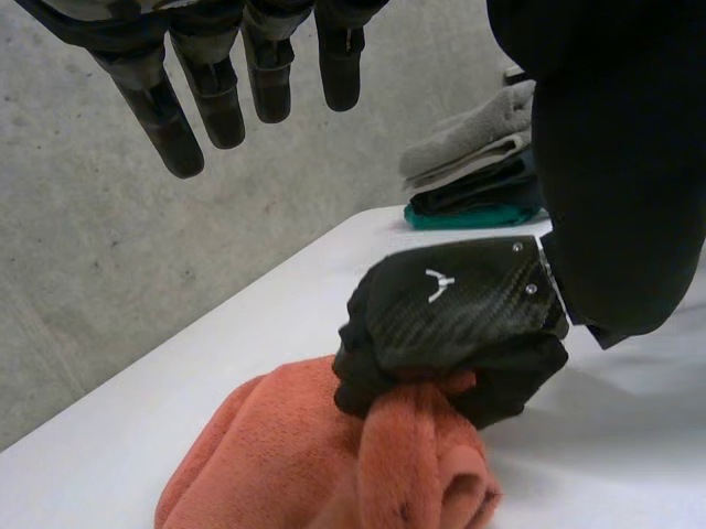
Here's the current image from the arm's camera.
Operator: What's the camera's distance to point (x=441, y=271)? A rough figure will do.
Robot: around 0.23 meters
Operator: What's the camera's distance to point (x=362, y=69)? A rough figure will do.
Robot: around 1.03 meters
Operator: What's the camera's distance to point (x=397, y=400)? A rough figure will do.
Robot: around 0.21 meters
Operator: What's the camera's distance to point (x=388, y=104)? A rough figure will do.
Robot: around 1.10 meters
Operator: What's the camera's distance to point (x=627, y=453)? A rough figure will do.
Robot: around 0.25 meters
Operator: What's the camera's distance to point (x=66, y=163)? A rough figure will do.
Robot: around 0.58 meters
